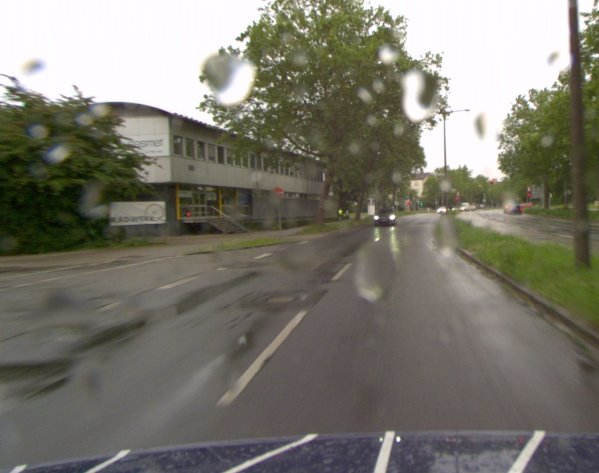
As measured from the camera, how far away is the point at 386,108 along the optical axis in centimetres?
3039

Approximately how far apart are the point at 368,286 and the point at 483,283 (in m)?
2.42

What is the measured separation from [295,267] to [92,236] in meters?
15.2

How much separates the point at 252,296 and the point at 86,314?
2692 mm

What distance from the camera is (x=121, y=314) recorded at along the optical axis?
8331 millimetres

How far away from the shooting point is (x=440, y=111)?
30179 millimetres

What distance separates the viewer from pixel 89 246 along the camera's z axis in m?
24.8

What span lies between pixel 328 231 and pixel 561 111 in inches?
964

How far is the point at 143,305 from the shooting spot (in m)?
9.02

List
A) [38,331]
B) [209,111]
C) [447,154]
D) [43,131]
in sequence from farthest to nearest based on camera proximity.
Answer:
[447,154], [209,111], [43,131], [38,331]

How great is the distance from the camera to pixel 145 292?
10381mm

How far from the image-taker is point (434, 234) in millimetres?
24412

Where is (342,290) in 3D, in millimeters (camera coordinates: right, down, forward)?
(948, 1080, 8882)

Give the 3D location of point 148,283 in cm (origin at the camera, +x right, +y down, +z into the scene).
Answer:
(-341, 108, 1167)

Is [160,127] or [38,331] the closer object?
[38,331]

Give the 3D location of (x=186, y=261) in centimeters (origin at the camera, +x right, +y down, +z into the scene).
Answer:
(-365, 84, 1669)

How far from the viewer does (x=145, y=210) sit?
85.2ft

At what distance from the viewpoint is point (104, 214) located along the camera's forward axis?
85.2 ft

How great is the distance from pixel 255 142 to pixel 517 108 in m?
50.3

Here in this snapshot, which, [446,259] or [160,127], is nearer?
[446,259]

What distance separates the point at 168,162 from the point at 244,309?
27.7 meters

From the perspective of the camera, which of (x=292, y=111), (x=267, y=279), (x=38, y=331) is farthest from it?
(x=292, y=111)

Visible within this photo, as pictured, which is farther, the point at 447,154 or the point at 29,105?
the point at 447,154
